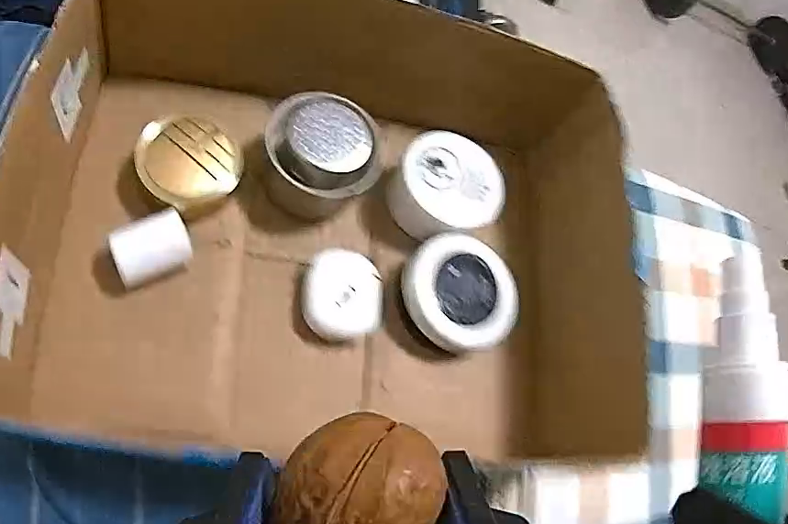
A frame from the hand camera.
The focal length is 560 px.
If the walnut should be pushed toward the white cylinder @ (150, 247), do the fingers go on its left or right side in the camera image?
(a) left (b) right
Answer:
b
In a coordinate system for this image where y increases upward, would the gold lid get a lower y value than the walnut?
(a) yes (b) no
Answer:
b
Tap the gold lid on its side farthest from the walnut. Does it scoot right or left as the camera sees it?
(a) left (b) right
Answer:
b
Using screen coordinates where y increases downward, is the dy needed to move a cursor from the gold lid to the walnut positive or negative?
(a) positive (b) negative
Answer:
a
